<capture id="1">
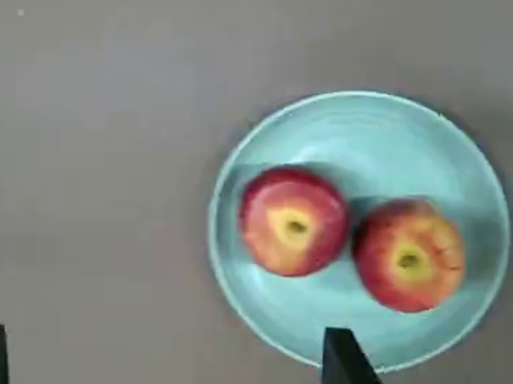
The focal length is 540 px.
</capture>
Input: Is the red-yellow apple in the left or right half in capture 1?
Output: right
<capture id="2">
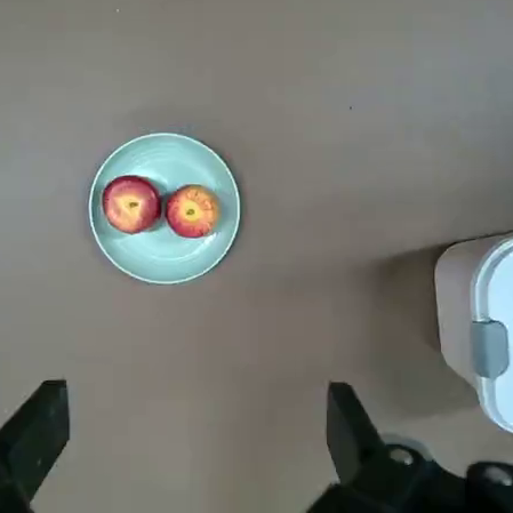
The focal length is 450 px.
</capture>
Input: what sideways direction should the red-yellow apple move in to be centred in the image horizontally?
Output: right
